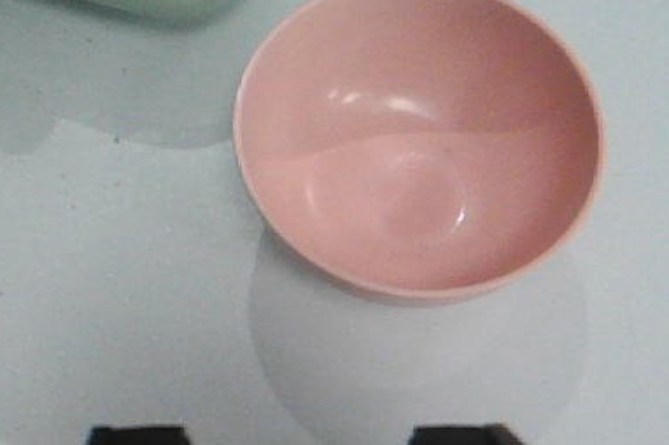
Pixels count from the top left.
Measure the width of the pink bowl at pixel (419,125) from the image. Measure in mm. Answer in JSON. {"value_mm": 129}
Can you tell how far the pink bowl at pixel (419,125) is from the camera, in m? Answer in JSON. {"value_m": 0.36}
